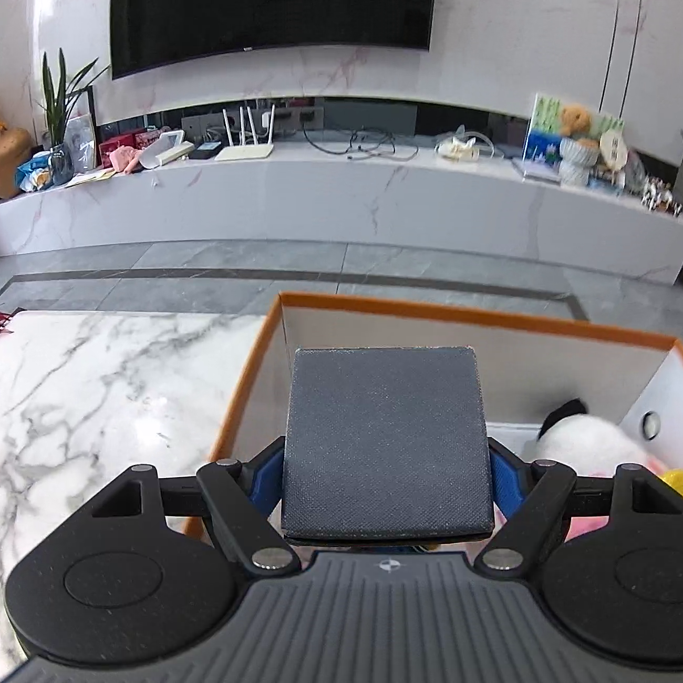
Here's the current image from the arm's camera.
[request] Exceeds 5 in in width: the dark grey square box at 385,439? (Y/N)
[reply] N
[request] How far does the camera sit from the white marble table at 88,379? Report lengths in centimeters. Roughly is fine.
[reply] 30 cm
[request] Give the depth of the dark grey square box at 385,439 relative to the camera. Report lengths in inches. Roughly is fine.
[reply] 4 in
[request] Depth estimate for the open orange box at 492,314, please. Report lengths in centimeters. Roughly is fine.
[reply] 23 cm
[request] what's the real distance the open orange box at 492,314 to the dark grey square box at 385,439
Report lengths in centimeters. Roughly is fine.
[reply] 14 cm
